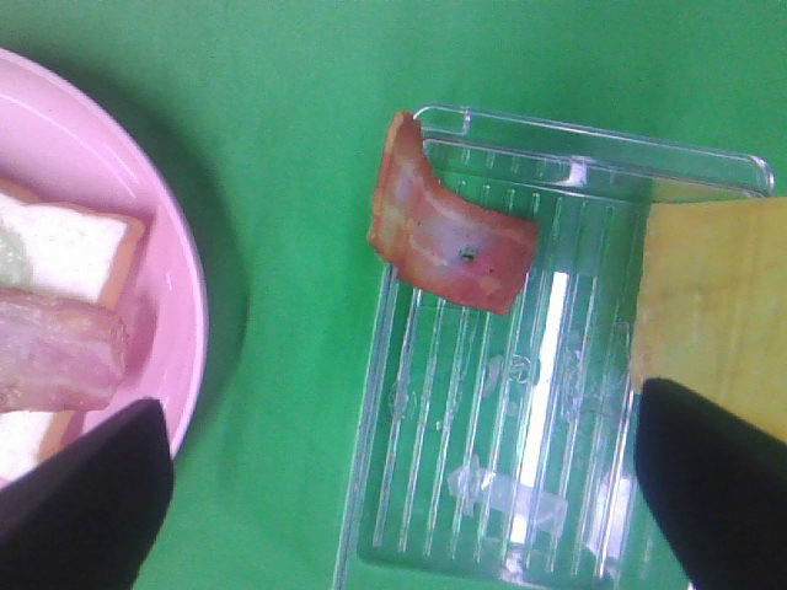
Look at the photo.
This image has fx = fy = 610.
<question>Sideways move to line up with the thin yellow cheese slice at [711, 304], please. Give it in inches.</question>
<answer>4.8 inches to the right</answer>
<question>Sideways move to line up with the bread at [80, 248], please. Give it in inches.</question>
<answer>4.5 inches to the left</answer>
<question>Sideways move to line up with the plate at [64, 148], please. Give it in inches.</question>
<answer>5.0 inches to the left</answer>
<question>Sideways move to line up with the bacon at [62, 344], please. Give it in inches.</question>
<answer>4.8 inches to the left</answer>
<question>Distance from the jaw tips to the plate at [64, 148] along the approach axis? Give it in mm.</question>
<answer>147 millimeters</answer>
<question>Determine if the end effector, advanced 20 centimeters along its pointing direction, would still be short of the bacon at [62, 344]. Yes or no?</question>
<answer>no</answer>
